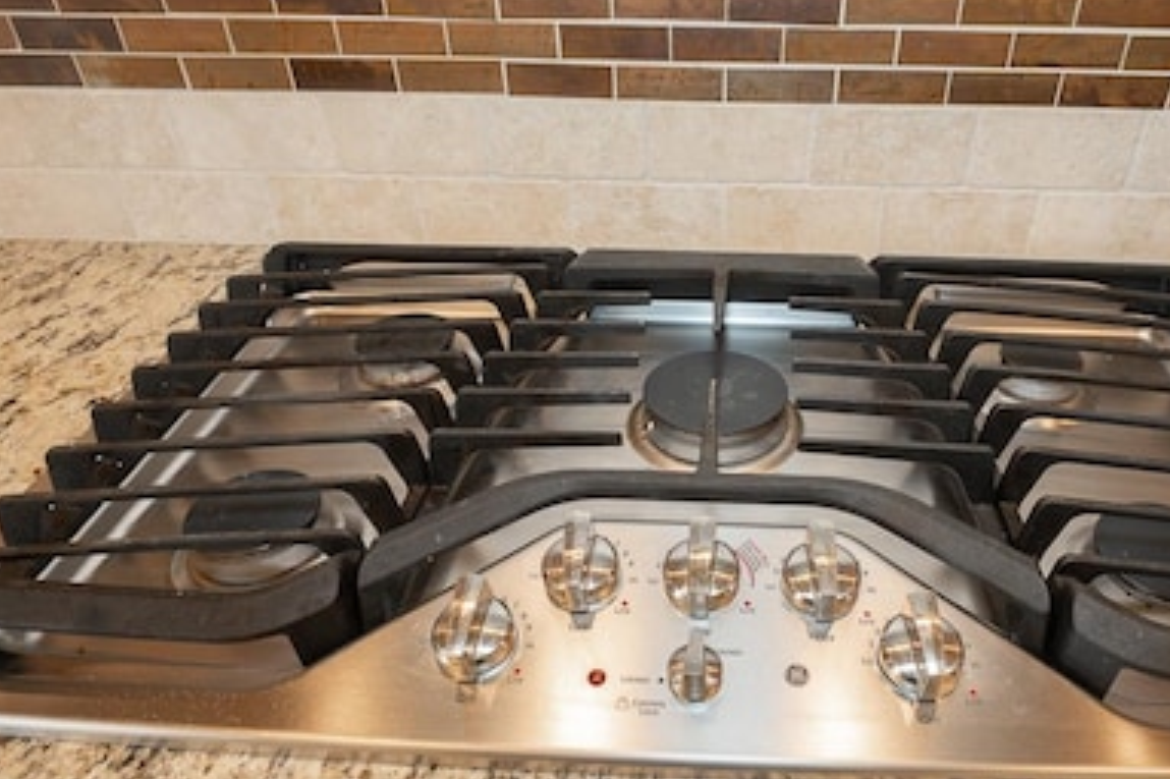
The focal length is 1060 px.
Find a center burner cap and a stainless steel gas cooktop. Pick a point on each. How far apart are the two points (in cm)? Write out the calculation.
Center burner cap: pixel (716, 407), depth ≈ 65.1 cm
Stainless steel gas cooktop: pixel (734, 539), depth ≈ 56.7 cm
Gap in the image plane ≈ 7.3 cm
Depth gap = 65.1 − 56.7 = 8.4 cm
Total distance = √(gap in the image plane² + depth gap²) = √(7.3² + 8.4²) = 11.1 cm
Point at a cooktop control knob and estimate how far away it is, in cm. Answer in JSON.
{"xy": [921, 655], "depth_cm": 50.5}
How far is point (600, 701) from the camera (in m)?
0.503
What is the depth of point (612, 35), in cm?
76.1
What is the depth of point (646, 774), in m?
0.489
